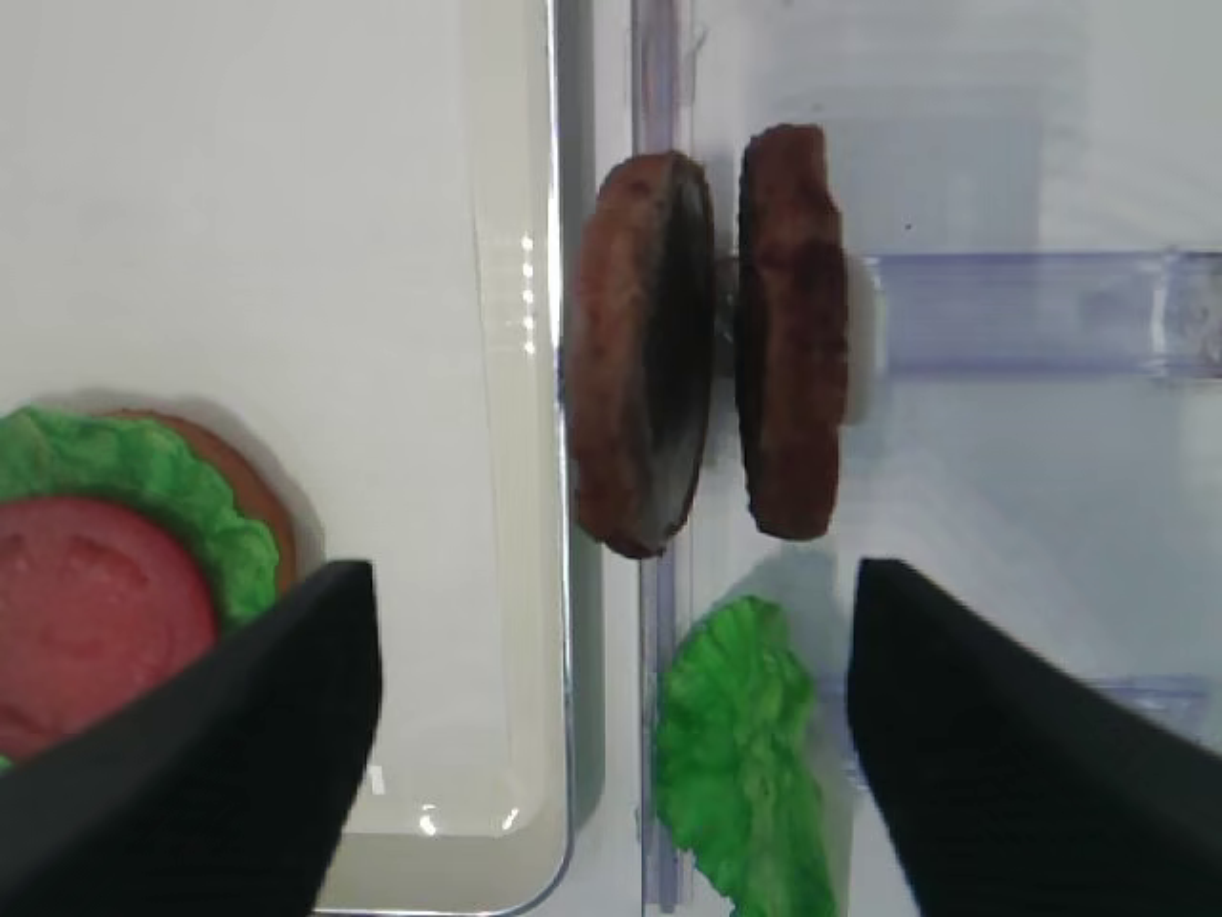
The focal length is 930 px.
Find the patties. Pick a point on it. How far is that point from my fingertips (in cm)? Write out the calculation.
Where the fingertips would meet: pixel (612, 620), depth ~ 12.2 cm
Patties: pixel (793, 325), depth ~ 16.7 cm
Forward = object depth - fingertip depth = 16.7 - 12.2 = 4.5 cm
Right of the fingertips ~ 3.2 cm
Down from the fingertips ~ -4.4 cm
Distance = sqrt(forward**2 + right**2 + down**2) = sqrt(4.5**2 + 3.2**2 + (-4.4)**2) = 7.1 cm
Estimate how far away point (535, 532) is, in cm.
27.6
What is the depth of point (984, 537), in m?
0.271
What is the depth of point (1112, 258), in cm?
25.3
